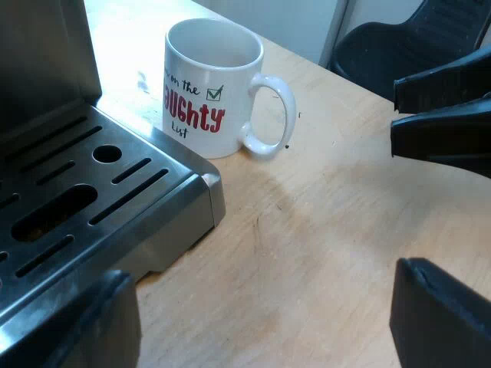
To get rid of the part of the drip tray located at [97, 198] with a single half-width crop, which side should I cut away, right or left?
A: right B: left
B: left
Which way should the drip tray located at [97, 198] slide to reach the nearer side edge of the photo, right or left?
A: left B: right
A: left
